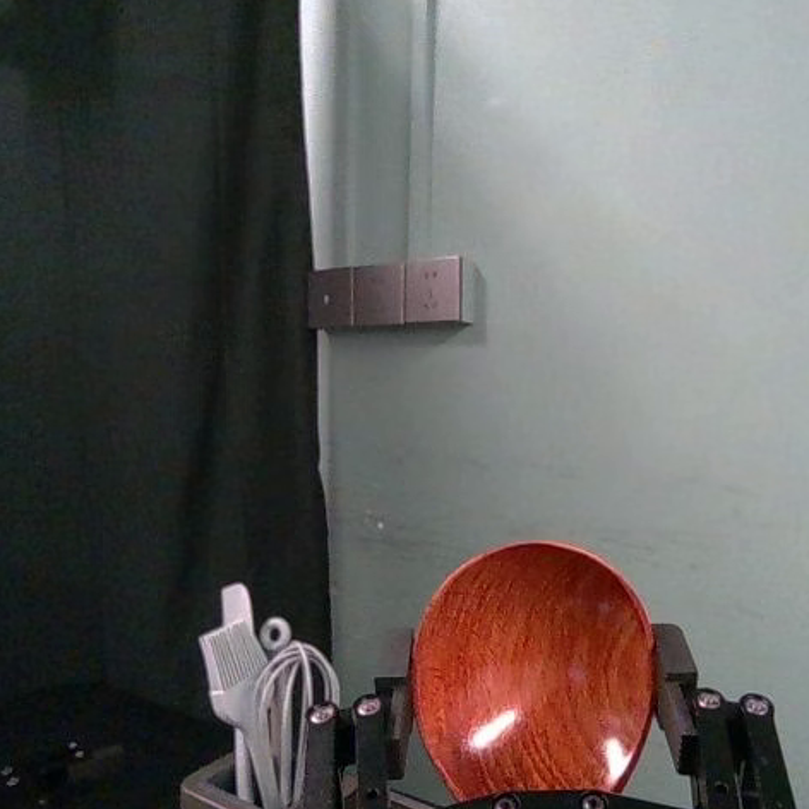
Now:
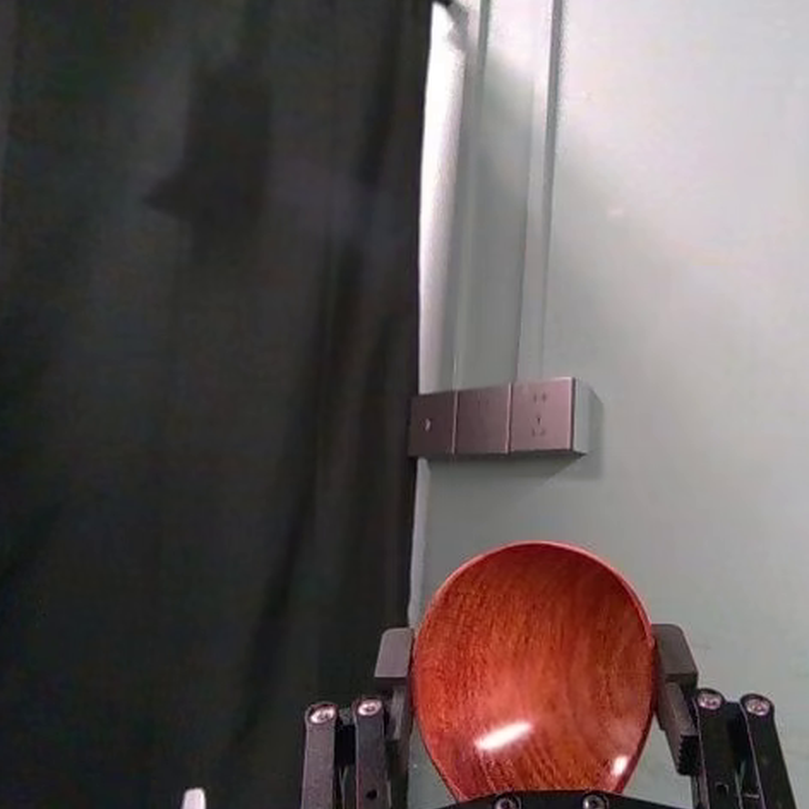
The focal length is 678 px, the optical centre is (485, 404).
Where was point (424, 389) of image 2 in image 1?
[319, 265]
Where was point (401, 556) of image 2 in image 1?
[308, 418]
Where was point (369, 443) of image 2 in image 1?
[270, 317]
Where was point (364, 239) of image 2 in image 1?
[249, 113]
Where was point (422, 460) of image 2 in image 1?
[321, 331]
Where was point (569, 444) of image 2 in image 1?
[459, 316]
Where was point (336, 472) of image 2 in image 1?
[242, 346]
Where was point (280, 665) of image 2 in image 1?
[207, 520]
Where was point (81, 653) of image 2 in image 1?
[21, 524]
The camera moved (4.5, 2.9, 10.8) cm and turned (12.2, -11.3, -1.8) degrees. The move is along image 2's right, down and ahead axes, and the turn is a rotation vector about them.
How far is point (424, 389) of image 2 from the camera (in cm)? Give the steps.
In image 1: (319, 265)
Lens distortion: small
Corrected for the turn = (319, 265) rotated by (-12.2, 11.3, 1.8) degrees = (460, 411)
Shift in x = 460 − 424 = 36 px
Pixels from centre = 460 − 485 = -25 px
Depth = (focal length × move right − pixels from centre × move ahead) ÷ shift = (678 × 4.5 − (-25) × 10.8) ÷ 36 = (3051 − (-270)) ÷ 36 = 3321 ÷ 36 = 92.2 cm
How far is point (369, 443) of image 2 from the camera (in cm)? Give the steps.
In image 1: (270, 317)
Lens distortion: small
Corrected for the turn = (270, 317) rotated by (-12.2, 11.3, 1.8) degrees = (412, 459)
Shift in x = 412 − 369 = 43 px
Pixels from centre = 412 − 485 = -73 px
Depth = (focal length × move right − pixels from centre × move ahead) ÷ shift = (678 × 4.5 − (-73) × 10.8) ÷ 43 = (3051 − (-788.4)) ÷ 43 = 3839.4 ÷ 43 = 89.3 cm
